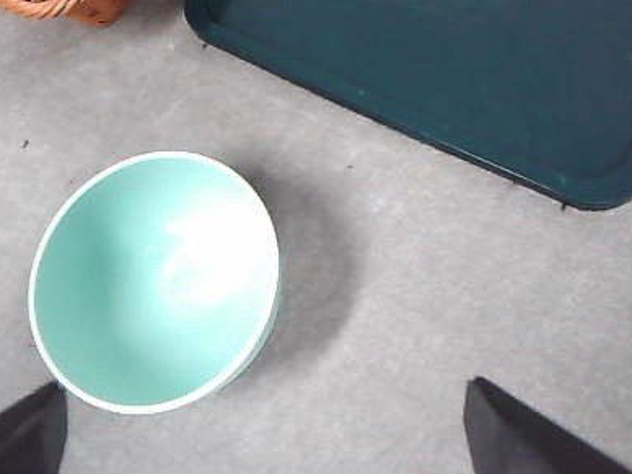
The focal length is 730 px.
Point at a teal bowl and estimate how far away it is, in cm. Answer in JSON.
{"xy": [157, 282], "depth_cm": 38.7}
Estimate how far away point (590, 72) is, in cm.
35.2
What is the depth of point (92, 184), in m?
0.362
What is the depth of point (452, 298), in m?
0.341
